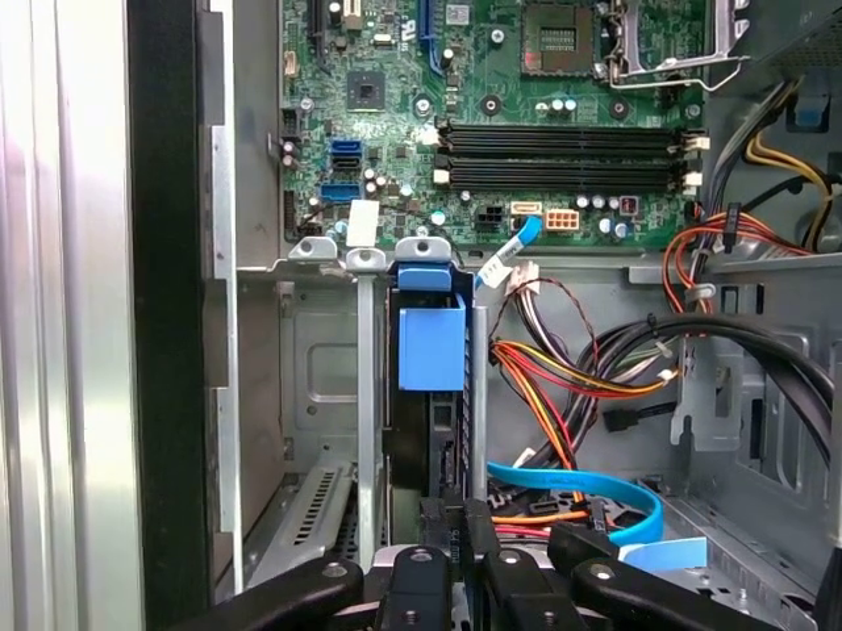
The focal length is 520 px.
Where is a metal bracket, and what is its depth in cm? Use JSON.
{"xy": [729, 29], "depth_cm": 27.7}
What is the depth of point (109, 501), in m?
0.326
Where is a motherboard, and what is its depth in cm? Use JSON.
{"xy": [471, 115], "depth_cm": 29.9}
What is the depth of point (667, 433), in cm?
32.8
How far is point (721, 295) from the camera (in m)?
0.288
